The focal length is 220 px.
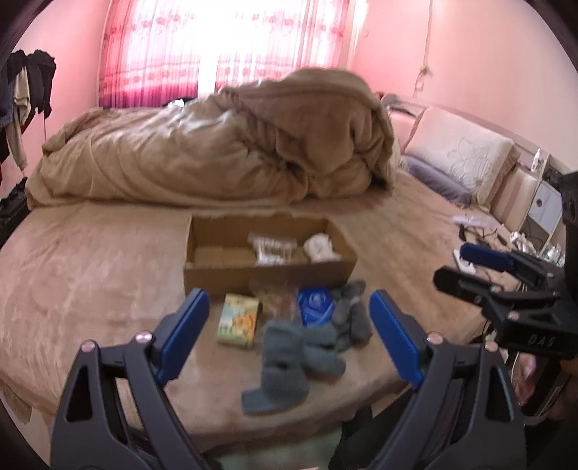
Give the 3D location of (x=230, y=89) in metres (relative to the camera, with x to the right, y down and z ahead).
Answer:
(-0.163, -0.416, 0.528)

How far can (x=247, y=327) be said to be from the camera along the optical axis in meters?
0.254

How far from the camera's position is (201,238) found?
365mm

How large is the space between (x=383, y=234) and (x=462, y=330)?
31.1 cm

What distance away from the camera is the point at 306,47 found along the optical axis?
2.079 meters

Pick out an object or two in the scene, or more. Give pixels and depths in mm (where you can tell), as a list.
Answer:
- open cardboard box (269, 276): 291 mm
- blue packet (314, 305): 306 mm
- small picture box (238, 320): 259 mm
- white sock (321, 247): 379 mm
- heaped tan duvet (224, 144): 459 mm
- clear snack bag (276, 302)

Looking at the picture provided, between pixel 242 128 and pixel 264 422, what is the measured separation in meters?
0.560

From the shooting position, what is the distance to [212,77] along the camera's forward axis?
203.0 centimetres

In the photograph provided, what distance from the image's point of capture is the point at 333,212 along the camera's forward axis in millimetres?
586

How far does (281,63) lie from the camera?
2.139 meters

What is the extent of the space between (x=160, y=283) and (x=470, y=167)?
53.95 inches

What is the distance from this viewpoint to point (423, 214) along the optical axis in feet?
2.267

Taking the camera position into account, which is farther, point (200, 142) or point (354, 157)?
point (354, 157)

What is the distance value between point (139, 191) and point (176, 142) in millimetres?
151

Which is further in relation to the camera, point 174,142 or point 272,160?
point 272,160

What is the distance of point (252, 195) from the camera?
53.5cm

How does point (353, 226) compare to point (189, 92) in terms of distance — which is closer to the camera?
point (353, 226)

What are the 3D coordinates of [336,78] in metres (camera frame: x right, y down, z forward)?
(0.101, -0.321, 0.369)
